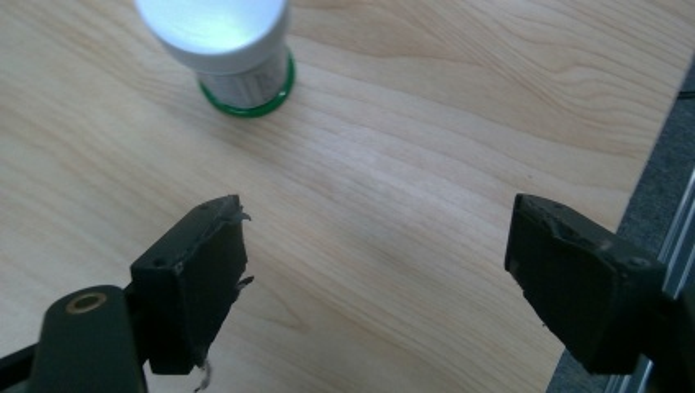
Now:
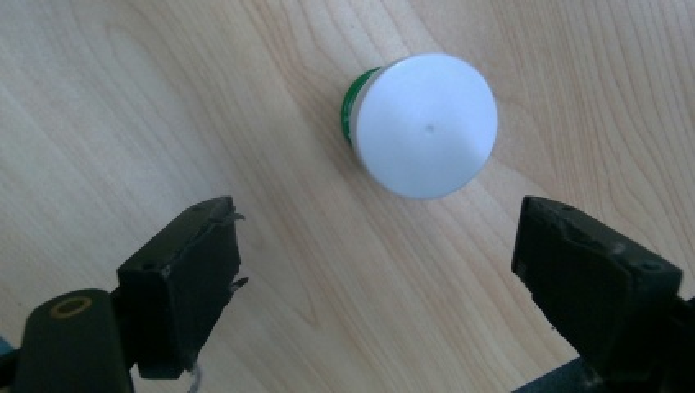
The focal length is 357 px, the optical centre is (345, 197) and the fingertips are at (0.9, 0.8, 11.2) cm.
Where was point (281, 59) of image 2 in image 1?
[126, 76]
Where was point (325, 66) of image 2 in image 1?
[167, 61]
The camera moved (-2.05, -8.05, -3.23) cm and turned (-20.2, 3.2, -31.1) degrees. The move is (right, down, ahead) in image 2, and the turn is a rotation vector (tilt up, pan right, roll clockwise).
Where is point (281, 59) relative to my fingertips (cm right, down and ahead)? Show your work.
Same point in image 1: (126, 76)
Lens distortion: small
With the camera's turn undone = (126, 76) rotated by (20.2, -3.2, 31.1) degrees = (196, -243)
Shift in y = -243 - 59 = -302 px
Pixels from centre = -243 - 197 = -440 px
Depth = (focal length * move down - pixels from centre * move ahead) / shift = (357 * (-8.05) - (-440) * (-3.23)) / (-302) = (-2873.85 - 1421.2) / (-302) = -4295.05 / (-302) = 14.2 cm
Right of the camera = (x - centre x) * depth / focal length = (281 - 345) * 14.2 / 357 = -2.5 cm
Down from the camera = (y - centre y) * depth / focal length = (59 - 197) * 14.2 / 357 = -5.5 cm
Offset = (right, down, depth) - fingertips = (-2.5, -5.5, 14.2) - (0.9, 0.8, 11.2) = (-3.4, -6.3, 3.0) cm
If I closed now, would that point be between the fingertips? no
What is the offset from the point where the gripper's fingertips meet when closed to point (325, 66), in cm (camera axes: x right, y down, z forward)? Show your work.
Same point in image 1: (167, 61)
Lens distortion: small
With the camera's turn undone = (167, 61) rotated by (20.2, -3.2, 31.1) degrees = (254, -230)
Shift in y = -230 - 66 = -296 px
Pixels from centre = -230 - 197 = -427 px
Depth = (focal length * move down - pixels from centre * move ahead) / shift = (357 * (-8.05) - (-427) * (-3.23)) / (-296) = (-2873.85 - 1379.21) / (-296) = -4253.06 / (-296) = 14.4 cm
Right of the camera = (x - centre x) * depth / focal length = (325 - 345) * 14.4 / 357 = -0.8 cm
Down from the camera = (y - centre y) * depth / focal length = (66 - 197) * 14.4 / 357 = -5.3 cm
Offset = (right, down, depth) - fingertips = (-0.8, -5.3, 14.4) - (0.9, 0.8, 11.2) = (-1.7, -6.1, 3.2) cm
If I closed now, would that point be between the fingertips? no
